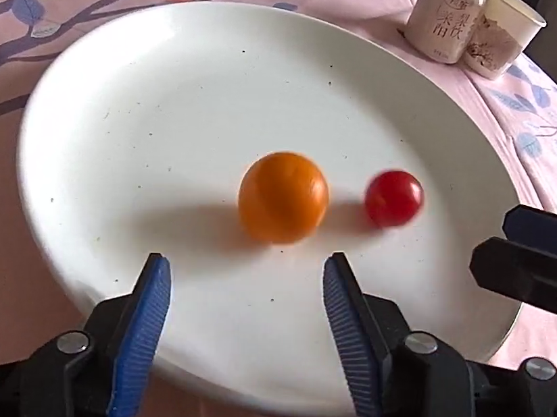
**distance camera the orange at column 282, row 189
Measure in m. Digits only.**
0.153

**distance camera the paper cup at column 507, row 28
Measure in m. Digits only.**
0.330

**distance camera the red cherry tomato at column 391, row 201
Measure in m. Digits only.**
0.185

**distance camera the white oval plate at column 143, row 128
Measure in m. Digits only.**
0.207

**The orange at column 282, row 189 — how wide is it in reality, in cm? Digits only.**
3.5

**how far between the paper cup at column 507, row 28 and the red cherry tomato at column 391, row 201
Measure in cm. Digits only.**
28.0

